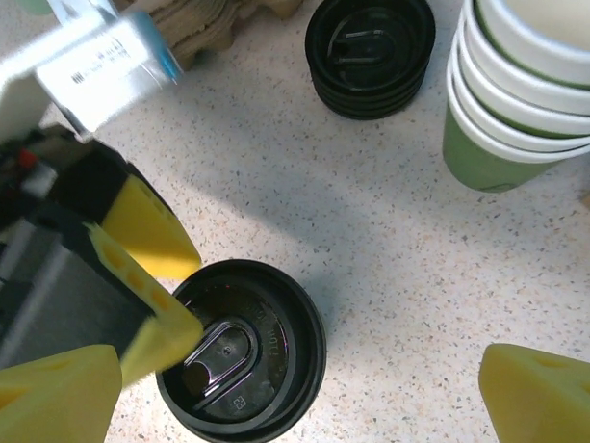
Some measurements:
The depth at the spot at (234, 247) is 31.4 centimetres.
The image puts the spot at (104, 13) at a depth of 12.0 centimetres.
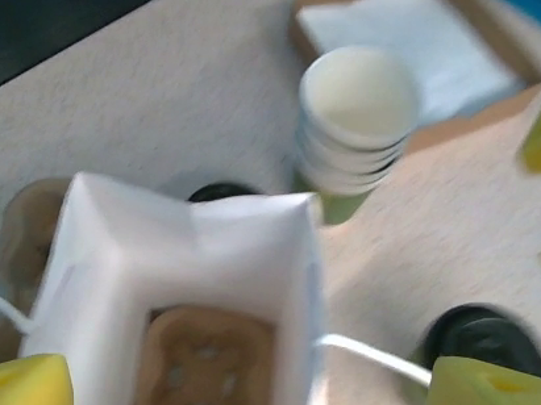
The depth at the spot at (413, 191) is 54.7 centimetres.
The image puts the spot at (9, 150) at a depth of 52.8 centimetres.
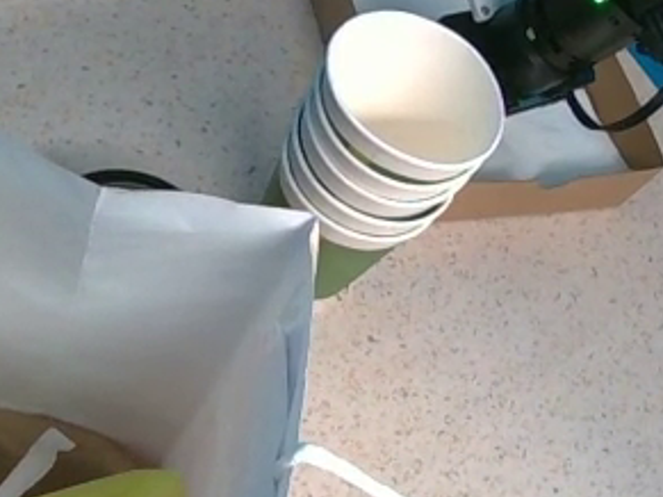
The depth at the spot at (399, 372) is 53.3 centimetres.
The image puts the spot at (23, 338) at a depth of 30.8 centimetres.
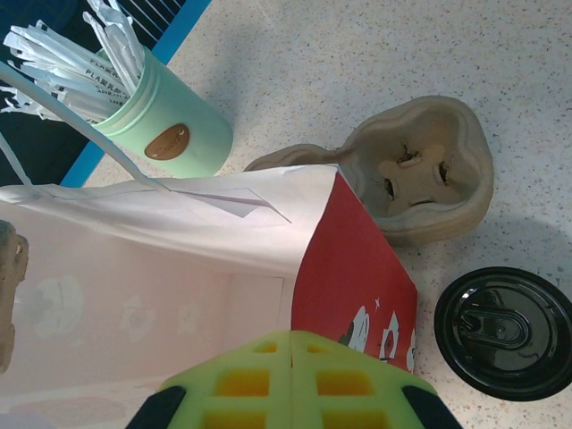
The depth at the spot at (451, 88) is 36.7 centimetres.
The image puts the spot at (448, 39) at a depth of 38.5 centimetres.
